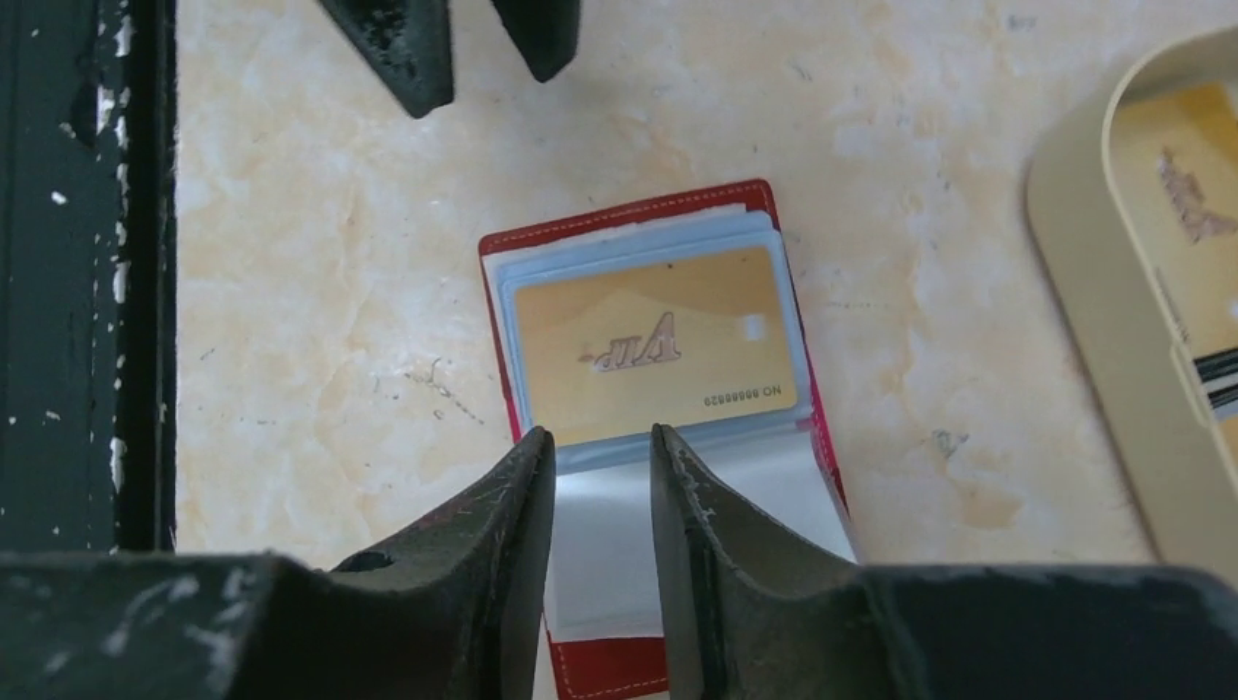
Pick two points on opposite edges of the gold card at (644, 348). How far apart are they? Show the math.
Actual size ≈ 8.6 cm
Edge pixels: (524, 368), (785, 325)
Apparent size = √((785 - 524)² + (368 - 325)²) = 265 px
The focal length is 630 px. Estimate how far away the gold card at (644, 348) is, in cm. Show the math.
Distance from the camera = focal length × actual size / apparent size = 630 × 8.6 / 265 = 20.4 cm
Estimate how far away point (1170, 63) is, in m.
0.190
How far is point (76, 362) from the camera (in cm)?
22.0
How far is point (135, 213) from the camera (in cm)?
22.6
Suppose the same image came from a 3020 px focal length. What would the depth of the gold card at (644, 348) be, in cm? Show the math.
Distance from the camera = focal length × actual size / apparent size = 3020 × 8.6 / 265 = 98.0 cm
